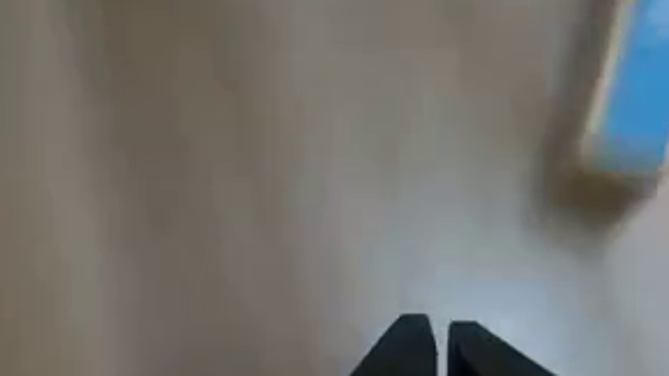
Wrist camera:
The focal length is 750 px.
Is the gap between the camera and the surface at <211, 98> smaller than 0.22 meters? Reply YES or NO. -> YES
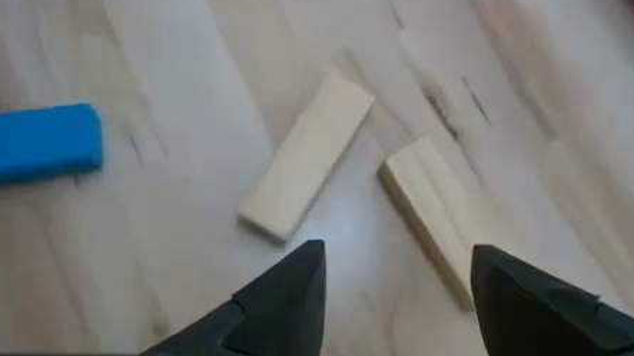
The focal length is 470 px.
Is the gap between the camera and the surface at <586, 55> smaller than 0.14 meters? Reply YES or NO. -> NO
